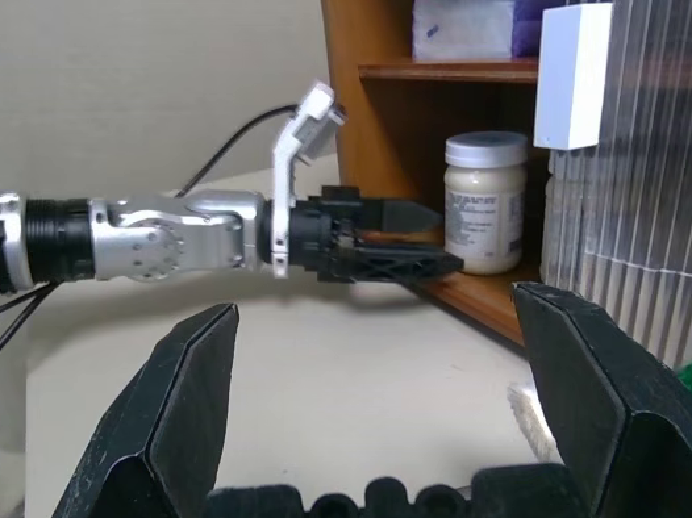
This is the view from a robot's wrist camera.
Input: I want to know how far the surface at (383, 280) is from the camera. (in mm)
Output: It's roughly 339 mm from the lens.
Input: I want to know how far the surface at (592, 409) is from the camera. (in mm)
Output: It's roughly 77 mm from the lens.
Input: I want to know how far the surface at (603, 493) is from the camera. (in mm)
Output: It's roughly 74 mm from the lens.
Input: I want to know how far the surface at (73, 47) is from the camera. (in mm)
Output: It's roughly 840 mm from the lens.
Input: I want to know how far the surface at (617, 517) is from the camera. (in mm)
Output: It's roughly 74 mm from the lens.
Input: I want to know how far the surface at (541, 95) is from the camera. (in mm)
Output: It's roughly 228 mm from the lens.
